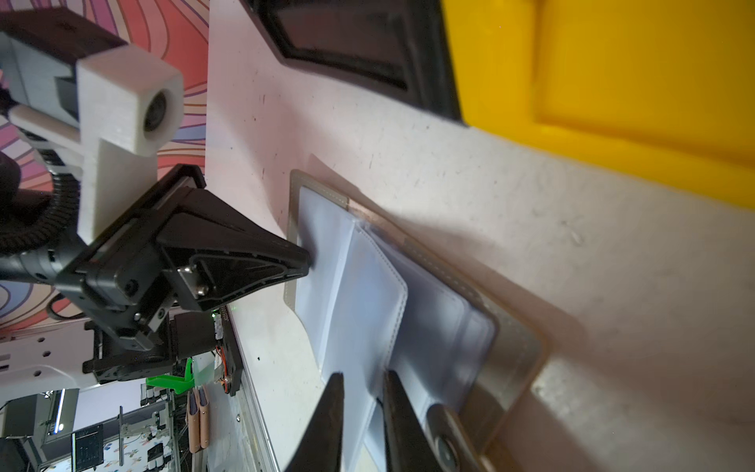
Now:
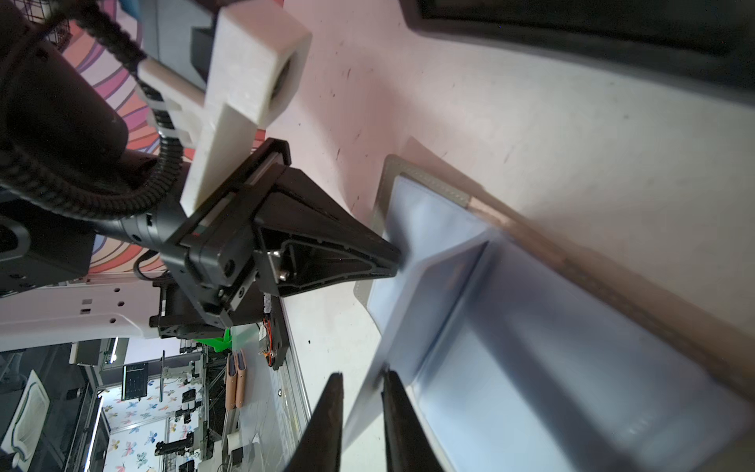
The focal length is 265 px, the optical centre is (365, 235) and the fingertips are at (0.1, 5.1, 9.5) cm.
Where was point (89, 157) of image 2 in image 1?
out of view
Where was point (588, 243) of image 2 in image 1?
[421, 225]
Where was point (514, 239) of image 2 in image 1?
[377, 230]
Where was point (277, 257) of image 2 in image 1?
[189, 273]
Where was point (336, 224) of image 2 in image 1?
[243, 235]
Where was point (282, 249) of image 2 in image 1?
[192, 264]
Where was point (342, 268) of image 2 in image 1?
[260, 275]
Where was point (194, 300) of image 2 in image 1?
[103, 326]
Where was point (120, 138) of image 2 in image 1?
[9, 179]
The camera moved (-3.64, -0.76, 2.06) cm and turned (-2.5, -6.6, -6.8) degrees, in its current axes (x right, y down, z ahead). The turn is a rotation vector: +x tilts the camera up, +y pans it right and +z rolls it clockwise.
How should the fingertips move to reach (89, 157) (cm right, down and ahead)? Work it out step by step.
Match in image 1: out of view, so can't triangulate
Depth: about 13.4 cm
Right of the camera: about -14.0 cm
Down from the camera: about -3.7 cm
From the fingertips = (right, down, depth) - fingertips = (-14.0, -3.7, 13.4) - (0.1, 5.1, 9.5) = (-14.1, -8.8, 3.9) cm
Would closing now pinch that exact spot? no
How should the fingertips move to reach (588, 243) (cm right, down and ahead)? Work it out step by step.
Match in image 1: (421, 225)
Lens distortion: small
With the camera's turn undone = (421, 225) rotated by (2.5, 6.6, 6.8) degrees = (455, 222)
Disparity in x = 455 - 588 = -133 px
Pixels from centre = 455 - 365 = 90 px
Depth = (focal length * move right - pixels from centre * move ahead) / disparity = (265 * (-3.64) - 90 * 2.06) / (-133) = (-964.6 - 185.4) / (-133) = -1150 / (-133) = 8.6 cm
Right of the camera = (x - centre x) * depth / focal length = (588 - 365) * 8.6 / 265 = 7.2 cm
Down from the camera = (y - centre y) * depth / focal length = (243 - 235) * 8.6 / 265 = 0.3 cm
From the fingertips = (right, down, depth) - fingertips = (7.2, 0.3, 8.6) - (0.1, 5.1, 9.5) = (7.1, -4.8, -0.9) cm
Would closing now pinch that exact spot? no
